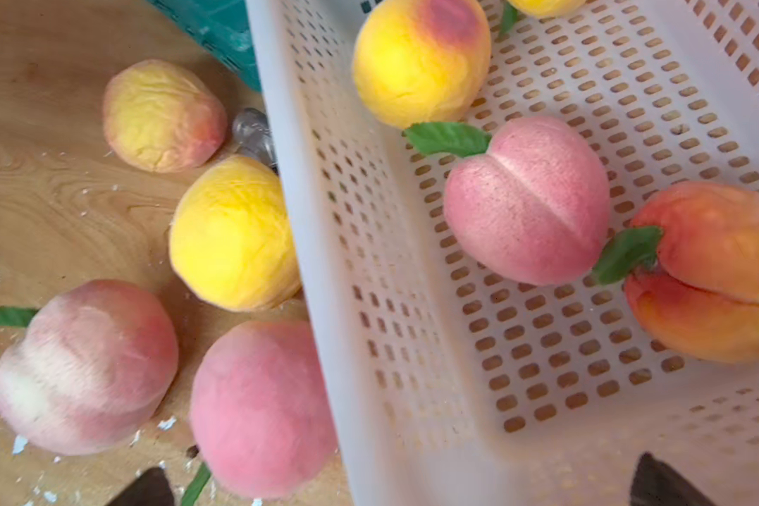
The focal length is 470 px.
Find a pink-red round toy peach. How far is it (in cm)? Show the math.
Pixel: (82, 378)
Edges: (32, 319), (148, 418)
Size in the image = sqrt((148 - 32)^2 + (418 - 319)^2) = 153 px
True size ≈ 7.4 cm
Depth = focal length * true size / size in the image = 470 * 7.4 / 153 = 22.7 cm
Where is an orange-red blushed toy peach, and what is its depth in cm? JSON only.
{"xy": [726, 281], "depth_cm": 18.3}
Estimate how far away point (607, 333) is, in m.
0.231
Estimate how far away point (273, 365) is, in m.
0.209
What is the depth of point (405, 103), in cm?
24.6
